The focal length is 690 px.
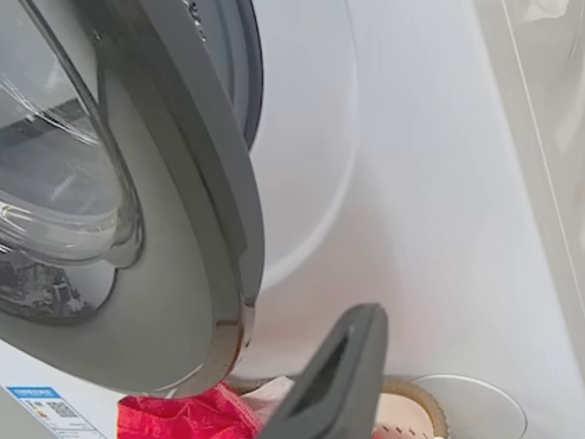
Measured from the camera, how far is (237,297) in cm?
36.9

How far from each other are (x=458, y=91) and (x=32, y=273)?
0.351 meters

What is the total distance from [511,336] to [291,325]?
0.178 meters

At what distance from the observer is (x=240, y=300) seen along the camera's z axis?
37.2cm

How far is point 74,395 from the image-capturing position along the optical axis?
0.772m

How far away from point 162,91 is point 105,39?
0.025 metres

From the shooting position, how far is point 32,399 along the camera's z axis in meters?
0.817

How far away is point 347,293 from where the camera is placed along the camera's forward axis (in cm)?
52.1

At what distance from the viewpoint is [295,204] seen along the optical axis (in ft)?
1.668

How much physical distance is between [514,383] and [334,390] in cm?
47.2

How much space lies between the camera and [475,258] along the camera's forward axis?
455 mm

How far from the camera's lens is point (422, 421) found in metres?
0.519

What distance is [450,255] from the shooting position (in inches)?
18.18

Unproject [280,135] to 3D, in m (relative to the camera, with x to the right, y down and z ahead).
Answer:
(-0.006, -0.055, 0.483)

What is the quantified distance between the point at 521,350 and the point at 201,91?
31.6 centimetres

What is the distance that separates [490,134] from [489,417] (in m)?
0.275

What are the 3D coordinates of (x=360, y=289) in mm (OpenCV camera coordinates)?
(48, 51, 511)

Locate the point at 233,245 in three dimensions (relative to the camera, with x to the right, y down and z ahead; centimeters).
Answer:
(-2.6, 1.3, 34.3)
